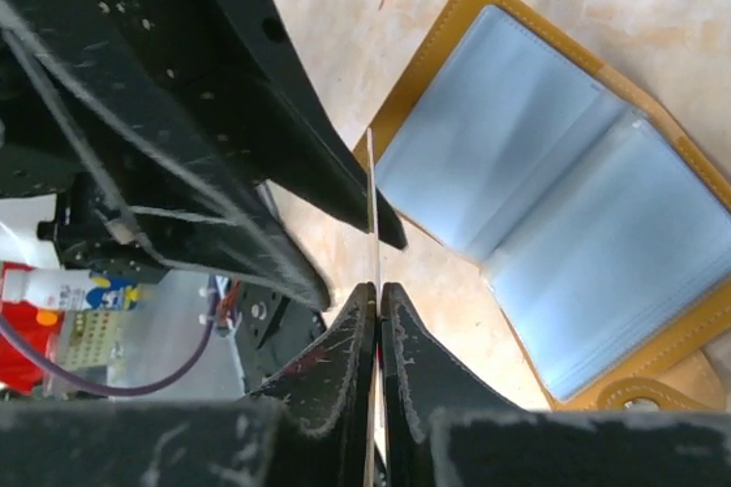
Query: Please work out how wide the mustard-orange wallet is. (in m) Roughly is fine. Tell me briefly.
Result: Maybe 0.10m.
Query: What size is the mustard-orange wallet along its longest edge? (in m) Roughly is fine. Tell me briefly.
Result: About 0.15m, I think.
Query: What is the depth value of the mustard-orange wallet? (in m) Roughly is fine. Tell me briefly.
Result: It's about 0.22m away.
